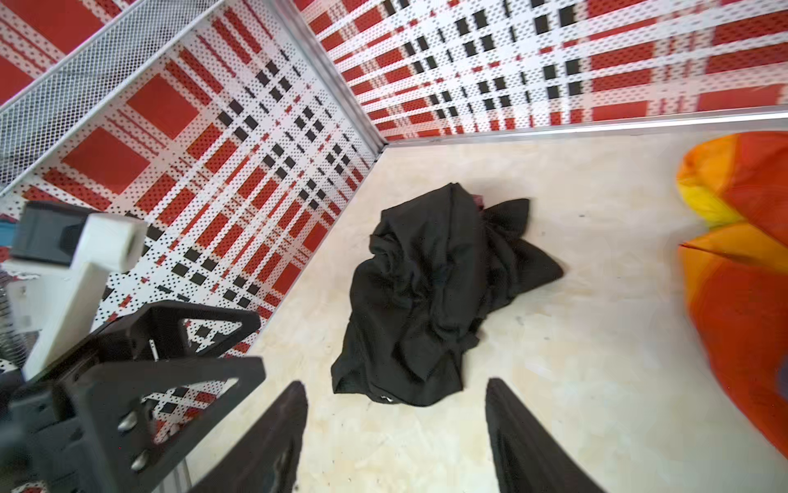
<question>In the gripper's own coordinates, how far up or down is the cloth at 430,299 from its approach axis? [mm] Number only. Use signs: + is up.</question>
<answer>-110</answer>
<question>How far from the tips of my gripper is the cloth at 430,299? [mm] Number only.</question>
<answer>224</answer>
